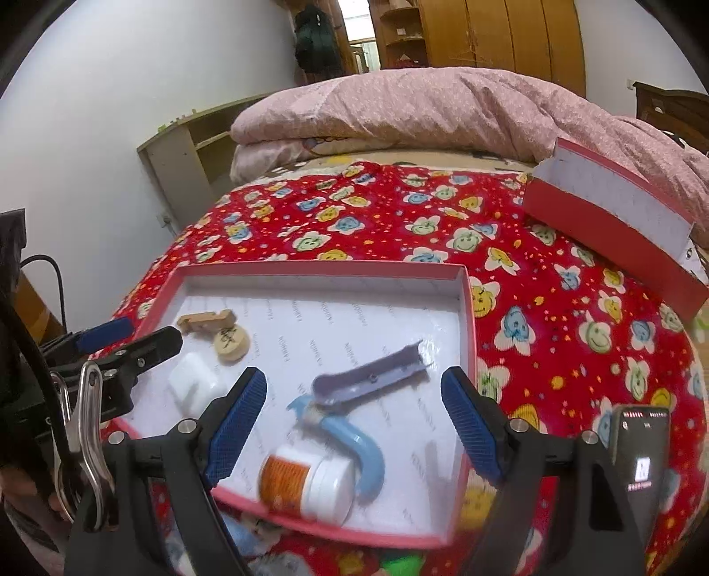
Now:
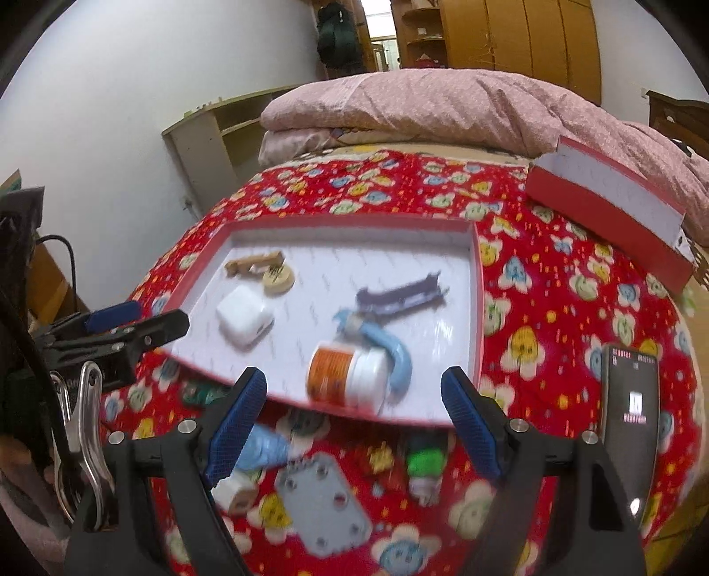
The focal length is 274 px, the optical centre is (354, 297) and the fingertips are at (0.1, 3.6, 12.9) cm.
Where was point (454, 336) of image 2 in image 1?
[438, 419]
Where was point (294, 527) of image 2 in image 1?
out of view
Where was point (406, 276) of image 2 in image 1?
[380, 341]
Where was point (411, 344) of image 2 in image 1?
[385, 435]
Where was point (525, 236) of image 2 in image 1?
[526, 270]
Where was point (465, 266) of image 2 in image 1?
[453, 322]
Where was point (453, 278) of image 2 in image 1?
[438, 341]
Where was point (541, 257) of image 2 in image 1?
[546, 300]
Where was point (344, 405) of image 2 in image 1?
[303, 519]
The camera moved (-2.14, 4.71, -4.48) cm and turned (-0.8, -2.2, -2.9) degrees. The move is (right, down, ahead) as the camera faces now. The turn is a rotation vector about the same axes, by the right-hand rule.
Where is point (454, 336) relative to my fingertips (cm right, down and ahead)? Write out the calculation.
Match in image 1: (438, 419)
Lens distortion: too large to triangulate
Estimated depth ≈ 19.2 cm
Right of the camera ≈ 7.4 cm
Down from the camera ≈ 2.9 cm
Offset = (right, down, depth) - fingertips = (7.4, 2.9, 19.2) - (0.1, 3.6, 12.9) = (7.3, -0.7, 6.3) cm
Is that point where the fingertips would close? no
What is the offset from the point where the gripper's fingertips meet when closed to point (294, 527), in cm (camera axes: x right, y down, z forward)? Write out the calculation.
Match in image 1: out of view, so can't triangulate
Estimated depth ≈ 12.9 cm
Right of the camera ≈ -4.0 cm
Down from the camera ≈ 15.2 cm
Offset = (right, down, depth) - fingertips = (-4.0, 15.2, 12.9) - (0.1, 3.6, 12.9) = (-4.1, 11.6, 0.0) cm
Is that point where the fingertips would close? no
